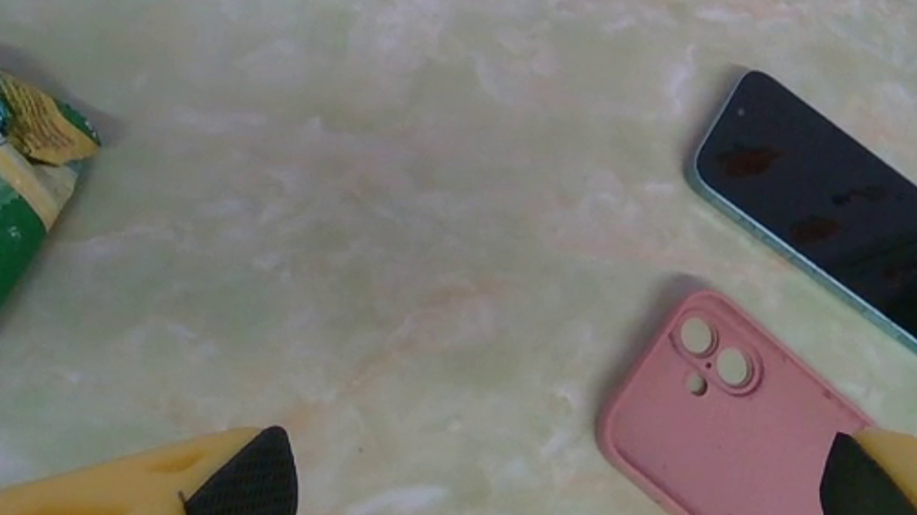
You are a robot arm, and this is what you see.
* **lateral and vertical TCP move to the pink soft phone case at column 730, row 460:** 6.0 centimeters to the right / 13.4 centimeters down.
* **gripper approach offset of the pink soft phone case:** 10.9 centimeters.
